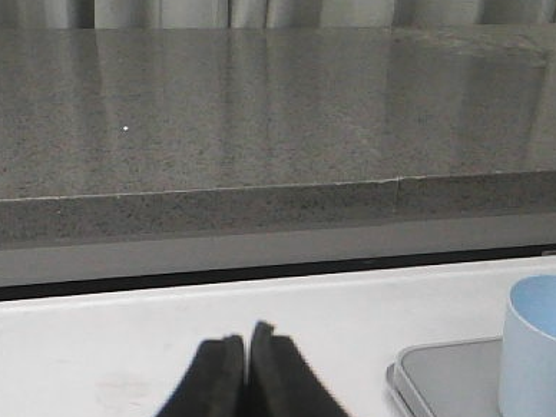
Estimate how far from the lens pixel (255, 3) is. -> I'd say 115.2 centimetres.
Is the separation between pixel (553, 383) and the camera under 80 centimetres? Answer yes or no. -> Yes.
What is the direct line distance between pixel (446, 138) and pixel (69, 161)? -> Around 37.3 centimetres, point to point.
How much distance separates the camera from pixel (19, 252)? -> I'd estimate 57.3 centimetres.
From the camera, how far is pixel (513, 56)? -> The depth is 105.9 centimetres.
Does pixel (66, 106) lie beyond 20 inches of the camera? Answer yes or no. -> Yes.
